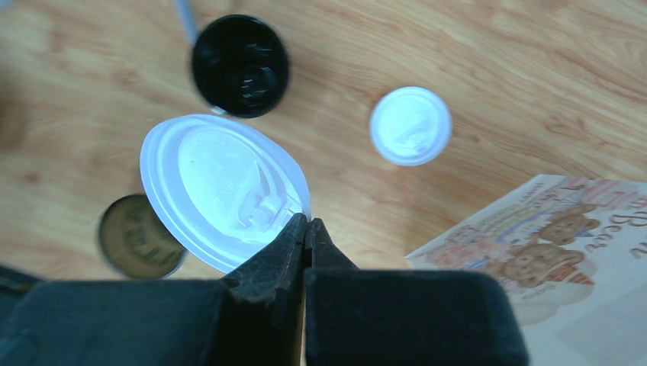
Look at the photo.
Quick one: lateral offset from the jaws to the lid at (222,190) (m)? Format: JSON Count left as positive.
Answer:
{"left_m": 0.045}
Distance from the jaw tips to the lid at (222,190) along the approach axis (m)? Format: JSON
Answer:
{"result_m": 0.024}
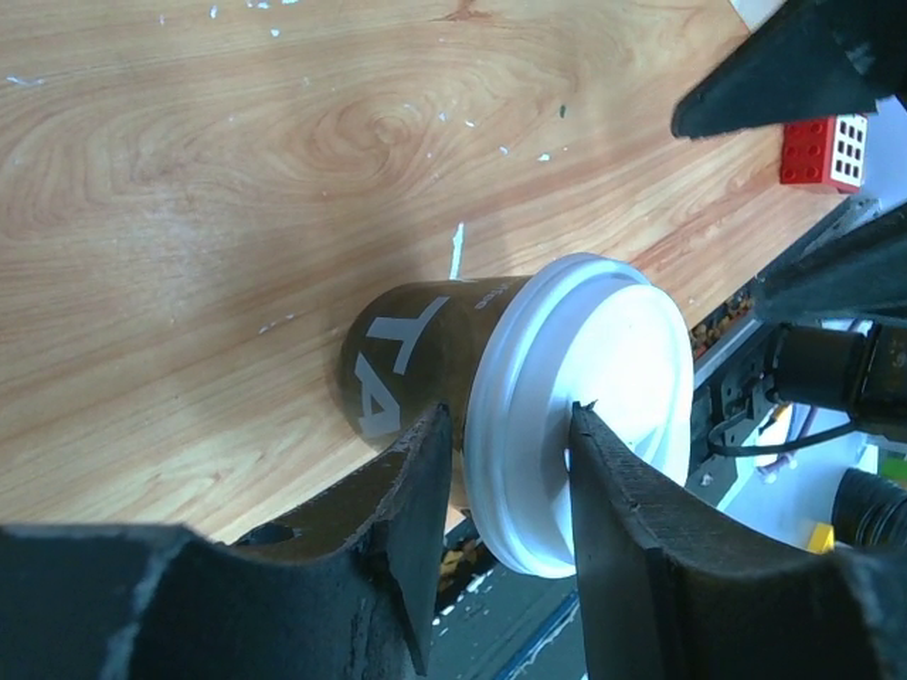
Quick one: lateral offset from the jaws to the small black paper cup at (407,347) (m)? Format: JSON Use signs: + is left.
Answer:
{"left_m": 0.032}
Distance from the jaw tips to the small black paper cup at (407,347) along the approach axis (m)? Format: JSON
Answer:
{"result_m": 0.036}
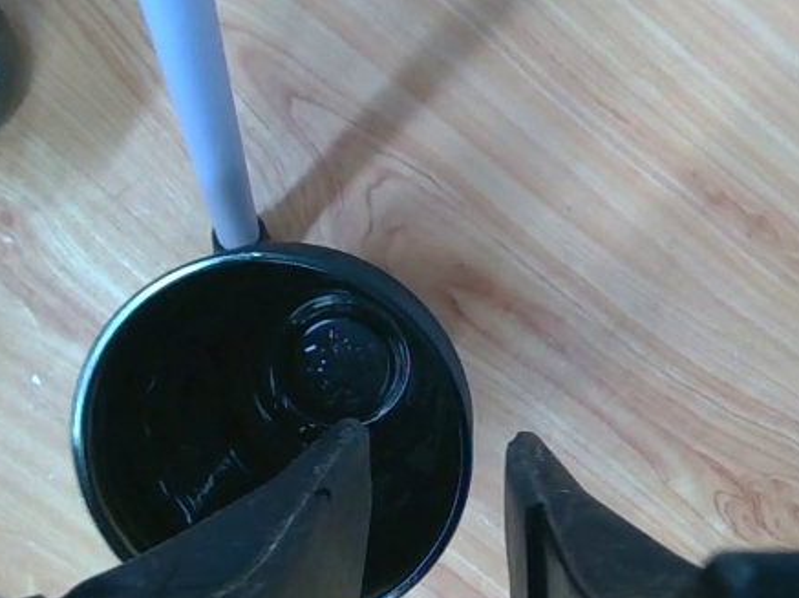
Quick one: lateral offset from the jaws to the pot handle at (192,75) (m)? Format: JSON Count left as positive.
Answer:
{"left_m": 0.050}
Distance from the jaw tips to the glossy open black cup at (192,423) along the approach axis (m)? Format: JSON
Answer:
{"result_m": 0.038}
